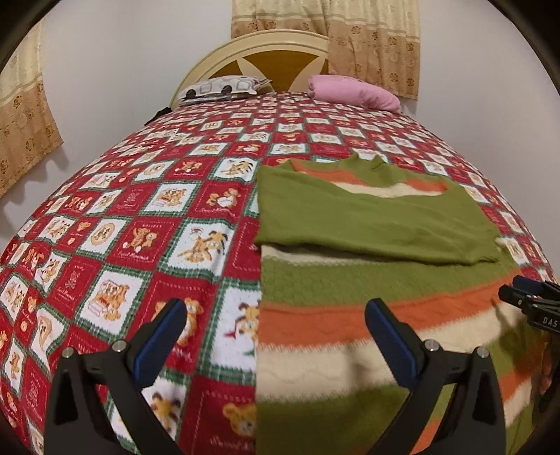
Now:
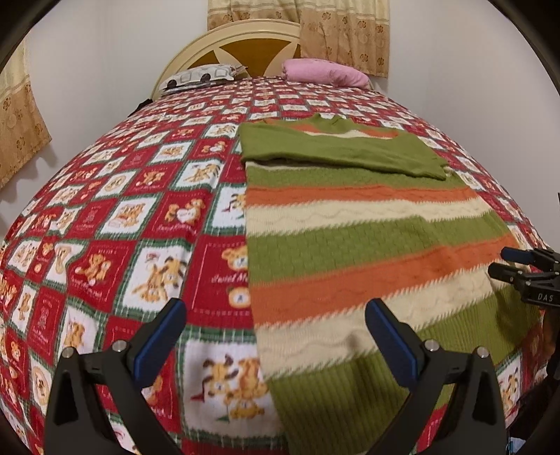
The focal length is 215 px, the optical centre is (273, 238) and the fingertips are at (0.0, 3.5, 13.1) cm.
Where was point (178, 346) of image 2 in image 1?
out of view
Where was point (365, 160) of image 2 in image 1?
[421, 249]
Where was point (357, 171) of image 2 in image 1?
[410, 265]
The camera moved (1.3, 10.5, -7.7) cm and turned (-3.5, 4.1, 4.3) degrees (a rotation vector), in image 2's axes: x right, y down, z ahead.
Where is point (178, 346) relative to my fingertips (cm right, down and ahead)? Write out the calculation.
In image 1: out of view, so can't triangulate
Depth by eye: about 13.8 cm
Right of the camera: about -7.3 cm
Down from the camera: about 8.3 cm
From the fingertips = (right, down, depth) - fingertips = (-7.3, 8.3, 13.8) - (0.0, 3.5, 13.1) = (-7.3, 4.8, 0.7) cm
Between the fingers? no
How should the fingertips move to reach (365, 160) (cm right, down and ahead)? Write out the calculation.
In image 1: (421, 249)
Lens distortion: too large to triangulate
Depth by eye: about 28.8 cm
Right of the camera: about 14.0 cm
Down from the camera: about -11.8 cm
From the fingertips = (right, down, depth) - fingertips = (14.0, -11.8, 28.8) - (0.0, 3.5, 13.1) = (14.0, -15.3, 15.7) cm
Between the fingers? no
